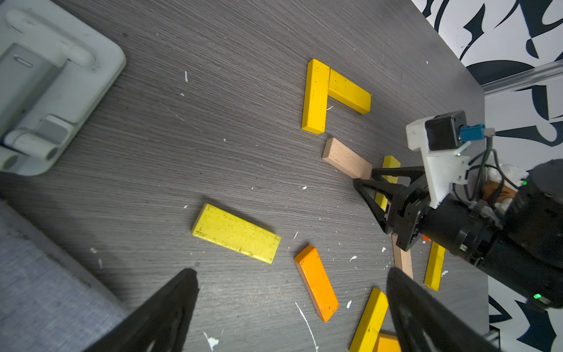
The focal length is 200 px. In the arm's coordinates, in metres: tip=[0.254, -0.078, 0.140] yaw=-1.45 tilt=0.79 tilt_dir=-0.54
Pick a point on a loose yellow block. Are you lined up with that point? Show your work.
Loose yellow block: pixel (236, 233)
Where the gripper would land if lowered vertically: (226, 239)
Error right in the image ≈ 0.010 m
Error up in the image ≈ 0.004 m
Image right, in the arm's axes = (cos(yaw), sin(yaw)) = (cos(-1.45), sin(-1.45)) = (0.121, -0.993)
Image up, in the arm's axes = (-sin(yaw), cos(yaw)) = (0.993, 0.121)
Move = error right * image right + error up * image up = 0.010 * (0.121, -0.993) + 0.004 * (0.993, 0.121) = (0.005, -0.009) m
Goal = tip + move = (0.254, -0.078) + (0.005, -0.009) = (0.259, -0.087) m
Length of the move = sqrt(0.005^2 + (-0.009)^2) = 0.010 m
Lined up (within 0.02 m)? 0.010 < 0.02, so yes
